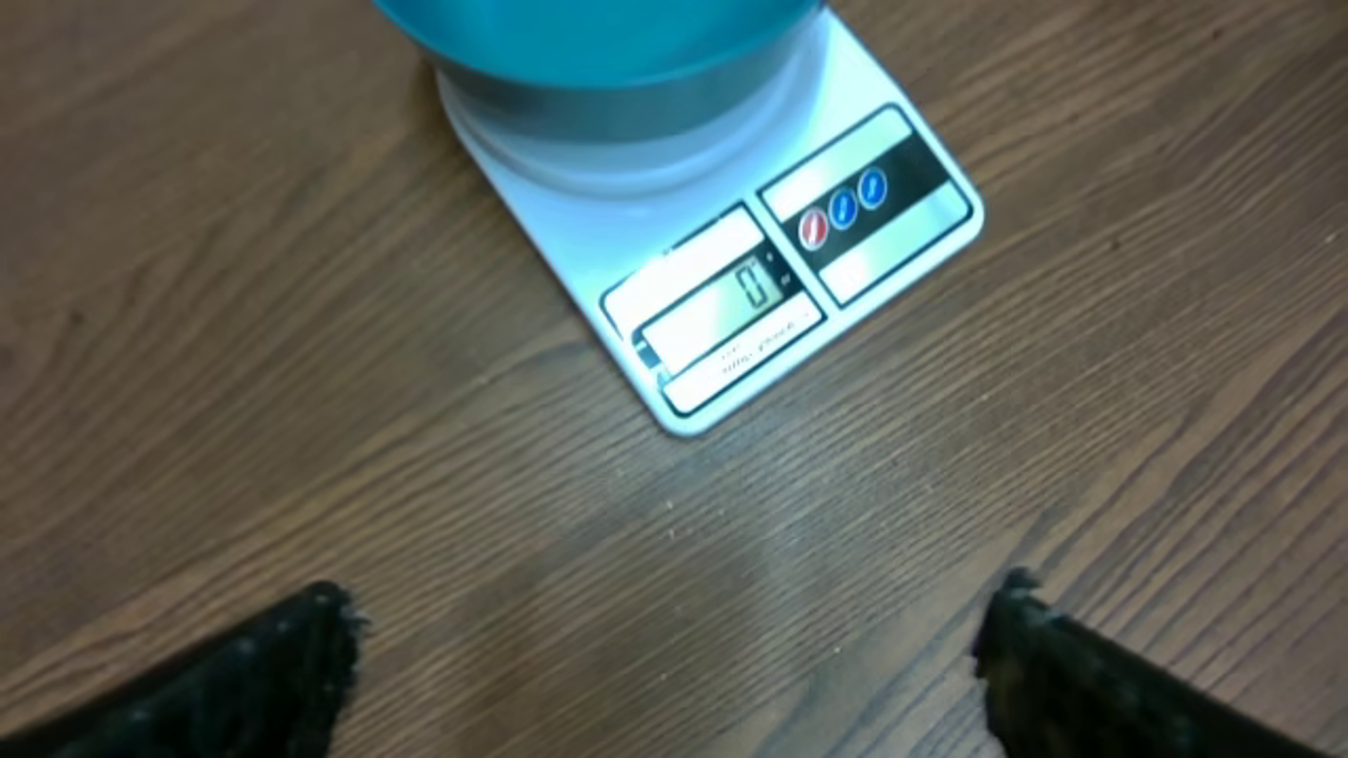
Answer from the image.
Operator: Measure longest side of the display at pixel 742,293. Tell me briefly.
Robot: Looks like 52 mm.
Operator: Test: the display at pixel 742,293 width greater than 40 mm? (yes/no)
Robot: No.
Operator: Give the depth of the scale at pixel 731,234 relative to the camera. Tell me briefly.
Robot: About 258 mm.
Operator: Compute the norm of the vector from the scale at pixel 731,234 to the display at pixel 742,293. Tell me briefly.
Robot: That's roughly 23 mm.
